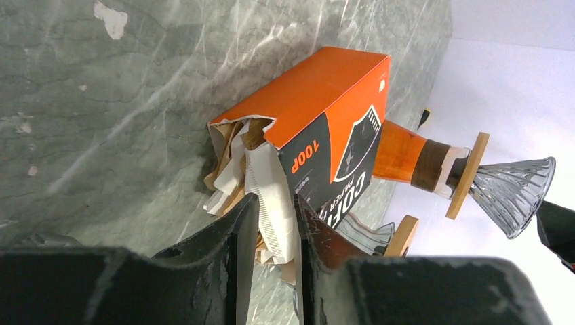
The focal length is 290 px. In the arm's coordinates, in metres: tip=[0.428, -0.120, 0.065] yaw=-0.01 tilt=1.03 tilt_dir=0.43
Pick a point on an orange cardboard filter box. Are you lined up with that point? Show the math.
Orange cardboard filter box: pixel (333, 101)
Going straight down, the gripper lands at: (265, 194)
Offset right in the image: about 0.051 m
Offset up in the image: about 0.039 m
Image right, in the arm's axes = (cos(yaw), sin(yaw)) = (cos(-0.01), sin(-0.01)) = (1.000, -0.010)
Image up, in the arm's axes = (-sin(yaw), cos(yaw)) = (0.010, 1.000)
Move = offset right * image right + offset up * image up = 0.051 * (1.000, -0.010) + 0.039 * (0.010, 1.000) = (0.051, 0.038) m
Goal = tip + move = (0.428, -0.120) + (0.051, 0.038) = (0.479, -0.082) m
Length of the move = sqrt(0.051^2 + 0.038^2) = 0.064 m
Lined up (within 0.02 m)? 0.064 >= 0.02, so no
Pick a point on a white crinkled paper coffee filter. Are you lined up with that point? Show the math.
White crinkled paper coffee filter: pixel (269, 172)
Going straight down, the gripper lands at: (265, 194)
Offset right in the image: about 0.003 m
Offset up in the image: about 0.013 m
Image right, in the arm's axes = (cos(yaw), sin(yaw)) = (cos(-0.01), sin(-0.01)) = (1.000, -0.010)
Image up, in the arm's axes = (-sin(yaw), cos(yaw)) = (0.010, 1.000)
Move = offset right * image right + offset up * image up = 0.003 * (1.000, -0.010) + 0.013 * (0.010, 1.000) = (0.003, 0.013) m
Goal = tip + move = (0.428, -0.120) + (0.003, 0.013) = (0.431, -0.107) m
Length of the move = sqrt(0.003^2 + 0.013^2) = 0.013 m
Lined up (within 0.02 m)? 0.013 < 0.02, so yes
